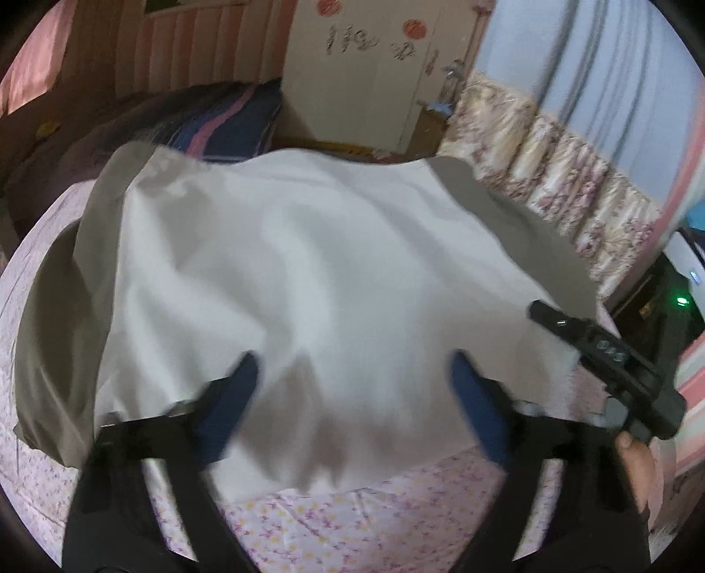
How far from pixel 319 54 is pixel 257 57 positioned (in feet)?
2.769

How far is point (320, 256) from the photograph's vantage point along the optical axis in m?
0.185

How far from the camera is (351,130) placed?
2.247 metres

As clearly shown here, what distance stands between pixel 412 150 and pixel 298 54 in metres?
1.283

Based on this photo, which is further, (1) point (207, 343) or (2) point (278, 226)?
(2) point (278, 226)

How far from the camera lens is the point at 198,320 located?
139mm

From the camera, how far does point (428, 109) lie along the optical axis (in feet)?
4.957

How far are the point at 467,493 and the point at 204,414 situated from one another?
0.525ft

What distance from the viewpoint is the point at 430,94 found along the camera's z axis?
6.559 ft

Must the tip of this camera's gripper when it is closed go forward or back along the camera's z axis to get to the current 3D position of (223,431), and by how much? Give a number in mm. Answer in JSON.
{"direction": "back", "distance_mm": 58}

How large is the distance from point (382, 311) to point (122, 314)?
173 mm

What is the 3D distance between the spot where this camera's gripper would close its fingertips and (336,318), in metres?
0.034

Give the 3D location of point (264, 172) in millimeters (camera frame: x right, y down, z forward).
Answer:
(-90, -111, 249)

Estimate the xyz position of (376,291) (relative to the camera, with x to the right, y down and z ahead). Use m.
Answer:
(0.016, 0.006, 0.182)

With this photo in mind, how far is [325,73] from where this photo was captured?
1797mm

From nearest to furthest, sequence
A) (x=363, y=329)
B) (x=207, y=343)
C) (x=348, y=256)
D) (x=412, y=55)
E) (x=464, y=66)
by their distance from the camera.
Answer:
(x=207, y=343), (x=363, y=329), (x=348, y=256), (x=464, y=66), (x=412, y=55)

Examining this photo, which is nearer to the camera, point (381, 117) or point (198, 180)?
point (198, 180)

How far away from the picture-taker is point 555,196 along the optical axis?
1.571ft

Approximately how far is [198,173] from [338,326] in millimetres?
203

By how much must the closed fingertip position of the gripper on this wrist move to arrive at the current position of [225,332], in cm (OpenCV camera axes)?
(-7.1, -0.7, 0.9)

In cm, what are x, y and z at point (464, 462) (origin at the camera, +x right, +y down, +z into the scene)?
(7.2, 11.7, 13.7)

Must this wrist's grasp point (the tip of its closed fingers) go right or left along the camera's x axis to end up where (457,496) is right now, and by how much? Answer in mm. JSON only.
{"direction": "right", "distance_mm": 65}

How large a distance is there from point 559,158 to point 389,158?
163.4 centimetres

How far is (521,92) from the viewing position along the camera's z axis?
305mm

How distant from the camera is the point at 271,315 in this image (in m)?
0.154

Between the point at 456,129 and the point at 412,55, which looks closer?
the point at 456,129

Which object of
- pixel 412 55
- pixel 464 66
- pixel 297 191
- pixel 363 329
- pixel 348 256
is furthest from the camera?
pixel 412 55
